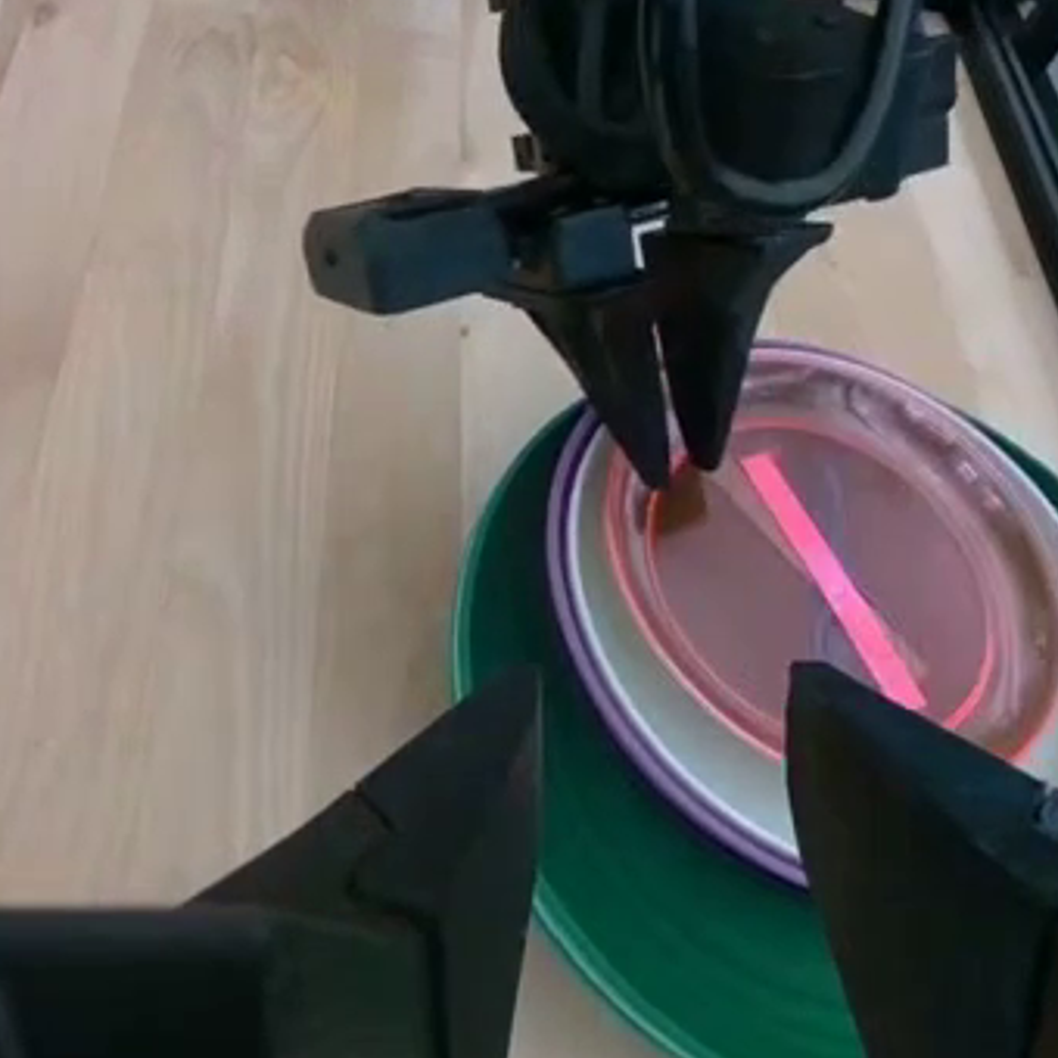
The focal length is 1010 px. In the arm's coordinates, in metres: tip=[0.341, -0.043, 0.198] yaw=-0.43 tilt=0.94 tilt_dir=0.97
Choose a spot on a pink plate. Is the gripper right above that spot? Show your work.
Pink plate: at (854, 586)
Going straight down, the gripper lands at: (432, 972)
Gap right in the image ≈ 0.121 m
Gap up in the image ≈ 0.113 m
Image right, in the arm's axes = (cos(yaw), sin(yaw)) = (cos(-0.43), sin(-0.43)) = (0.909, -0.417)
Image up, in the arm's axes = (-sin(yaw), cos(yaw)) = (0.417, 0.909)
Move = gap right × image right + gap up × image up = 0.121 × (0.909, -0.417) + 0.113 × (0.417, 0.909) = (0.157, 0.052) m
New position = tip + move = (0.341, -0.043) + (0.157, 0.052) = (0.498, 0.009) m
Distance to move = √(0.157² + 0.052²) = 0.165 m
Lined up (within 0.02 m)? 0.165 ≥ 0.02, so no
